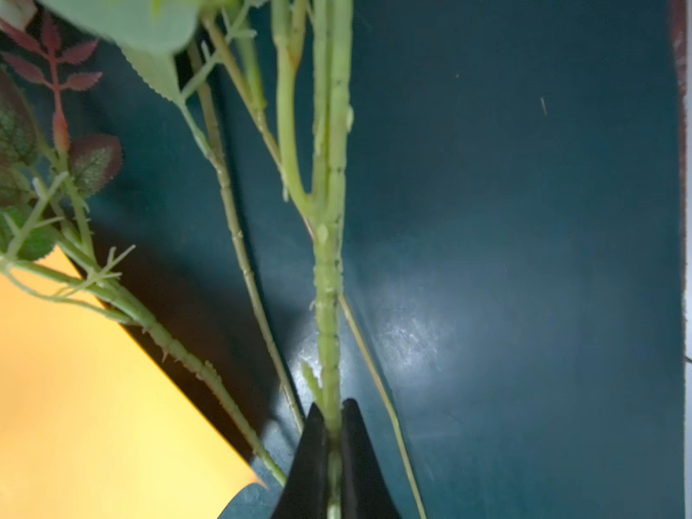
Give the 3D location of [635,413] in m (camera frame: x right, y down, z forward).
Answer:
(0.142, 0.071, 0.156)

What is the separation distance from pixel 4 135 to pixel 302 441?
12.8 cm

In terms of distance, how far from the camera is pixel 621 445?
0.16 metres

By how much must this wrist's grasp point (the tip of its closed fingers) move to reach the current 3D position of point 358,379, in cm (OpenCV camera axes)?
(1.4, 1.0, 5.9)

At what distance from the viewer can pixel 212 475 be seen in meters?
0.18

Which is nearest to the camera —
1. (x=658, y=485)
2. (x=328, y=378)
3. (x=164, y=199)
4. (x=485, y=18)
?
(x=328, y=378)

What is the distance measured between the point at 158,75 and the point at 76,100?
0.142 feet

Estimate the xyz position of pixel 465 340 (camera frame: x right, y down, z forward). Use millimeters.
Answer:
(57, 36, 146)

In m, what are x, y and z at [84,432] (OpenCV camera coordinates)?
(-0.164, 0.102, 0.172)

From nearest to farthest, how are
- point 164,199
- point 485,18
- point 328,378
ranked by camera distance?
point 328,378 < point 485,18 < point 164,199

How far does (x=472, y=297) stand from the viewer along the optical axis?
0.14m

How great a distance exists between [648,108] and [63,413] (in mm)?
323

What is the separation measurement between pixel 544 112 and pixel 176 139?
149mm

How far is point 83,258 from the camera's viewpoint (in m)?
0.11

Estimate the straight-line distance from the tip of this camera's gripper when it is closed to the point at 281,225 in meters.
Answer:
0.07

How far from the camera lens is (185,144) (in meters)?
0.12

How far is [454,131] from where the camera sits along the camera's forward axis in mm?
118

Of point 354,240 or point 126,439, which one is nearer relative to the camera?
point 354,240

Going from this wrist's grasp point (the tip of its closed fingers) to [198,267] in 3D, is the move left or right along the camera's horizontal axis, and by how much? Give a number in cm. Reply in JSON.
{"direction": "left", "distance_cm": 6.4}

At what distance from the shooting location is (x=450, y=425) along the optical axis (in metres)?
0.16

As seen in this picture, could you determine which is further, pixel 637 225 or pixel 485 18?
pixel 637 225

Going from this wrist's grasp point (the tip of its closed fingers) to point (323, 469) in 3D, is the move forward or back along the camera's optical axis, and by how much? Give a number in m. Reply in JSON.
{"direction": "back", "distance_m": 0.022}

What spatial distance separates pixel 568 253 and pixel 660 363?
0.234 ft

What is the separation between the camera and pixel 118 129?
118 mm

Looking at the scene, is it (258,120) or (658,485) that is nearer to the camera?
(258,120)

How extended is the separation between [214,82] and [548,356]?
189mm

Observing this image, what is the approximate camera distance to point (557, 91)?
0.11 m
